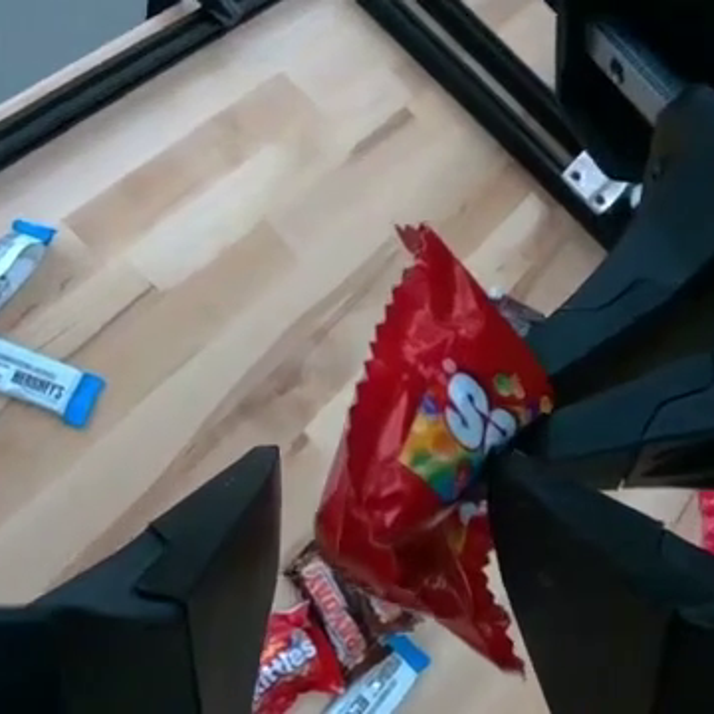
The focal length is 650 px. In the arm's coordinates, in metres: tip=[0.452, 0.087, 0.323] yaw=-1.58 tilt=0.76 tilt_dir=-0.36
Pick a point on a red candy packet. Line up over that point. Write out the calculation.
Red candy packet: pixel (427, 467)
Where the gripper would land: (388, 475)
Error right in the picture: about -0.002 m
Error up in the picture: about -0.002 m
Picture right, in the arm's axes = (cos(yaw), sin(yaw)) = (cos(-1.58), sin(-1.58)) = (-0.009, -1.000)
Picture up, in the arm's axes = (-sin(yaw), cos(yaw)) = (1.000, -0.009)
Move = error right * picture right + error up * picture up = -0.002 * (-0.009, -1.000) + (-0.002) * (1.000, -0.009) = (-0.002, 0.002) m
Target = tip + move = (0.452, 0.087) + (-0.002, 0.002) = (0.450, 0.089) m
Length of the move = sqrt((-0.002)^2 + 0.002^2) = 0.003 m
Lined up before the move (within 0.02 m)? 0.003 < 0.02, so yes
